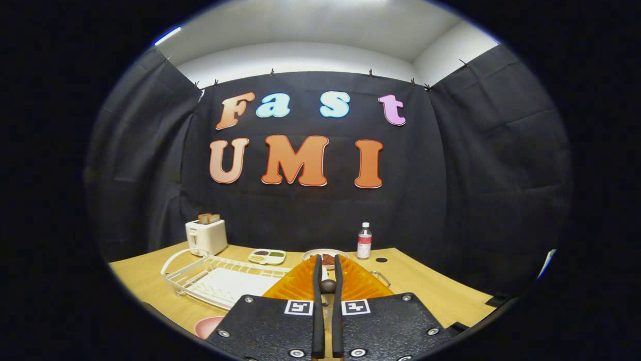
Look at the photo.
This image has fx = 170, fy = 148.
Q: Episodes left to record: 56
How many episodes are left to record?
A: There are 56 episodes left to record.
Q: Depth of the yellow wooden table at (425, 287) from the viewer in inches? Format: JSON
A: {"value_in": 13.2}
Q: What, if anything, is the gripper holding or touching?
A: It isn't clear whether the gripper is holding anything, but a small dark rounded shape is visible between its fingers.
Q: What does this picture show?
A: A fisheye view over a gripper shows a wooden table with a toaster, a dish rack, a divided tray and a bottle, in front of black curtains with colourful letters on them.
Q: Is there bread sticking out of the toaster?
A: Yes, there is bread sticking out of the top of the toaster.
